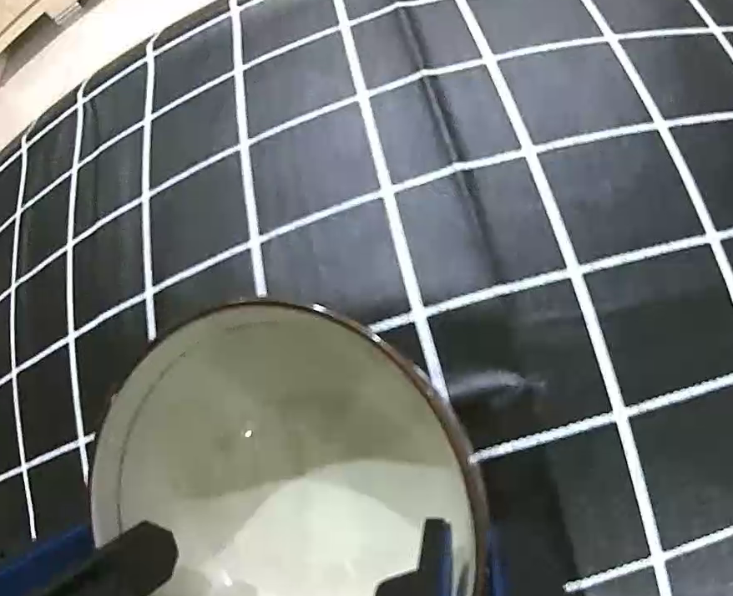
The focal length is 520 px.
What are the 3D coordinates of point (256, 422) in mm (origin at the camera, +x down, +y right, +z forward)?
(38, -36, 155)

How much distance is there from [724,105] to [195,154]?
0.235 meters

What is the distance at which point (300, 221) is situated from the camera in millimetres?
189

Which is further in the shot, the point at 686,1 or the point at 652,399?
the point at 686,1

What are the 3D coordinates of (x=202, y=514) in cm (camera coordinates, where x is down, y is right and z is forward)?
(6.9, -5.8, 15.1)

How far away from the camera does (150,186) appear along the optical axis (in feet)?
0.707

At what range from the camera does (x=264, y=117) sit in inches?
8.39

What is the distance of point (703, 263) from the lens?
0.151 meters

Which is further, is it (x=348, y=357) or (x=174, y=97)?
(x=174, y=97)

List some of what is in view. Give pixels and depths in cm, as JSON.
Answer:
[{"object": "bowl", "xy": [281, 471], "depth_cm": 15.2}, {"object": "tablecloth", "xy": [717, 254], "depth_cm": 15.1}]

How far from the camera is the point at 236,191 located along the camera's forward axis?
0.202m

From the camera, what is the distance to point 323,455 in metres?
0.150

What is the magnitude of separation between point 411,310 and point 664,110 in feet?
0.446

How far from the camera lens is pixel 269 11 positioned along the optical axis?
0.242 meters

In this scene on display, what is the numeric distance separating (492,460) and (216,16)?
0.275m

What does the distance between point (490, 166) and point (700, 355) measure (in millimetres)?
101

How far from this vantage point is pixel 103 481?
146 mm
